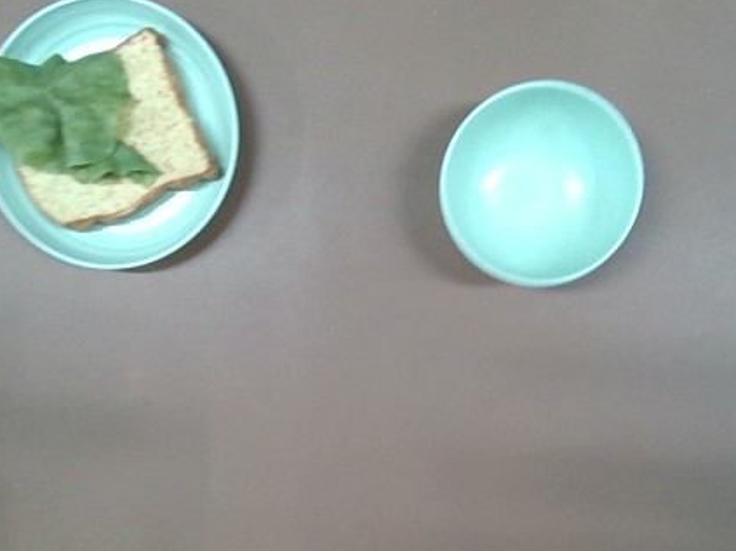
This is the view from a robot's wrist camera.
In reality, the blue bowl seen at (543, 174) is 13 centimetres wide.
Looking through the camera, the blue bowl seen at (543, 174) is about 49 centimetres away.
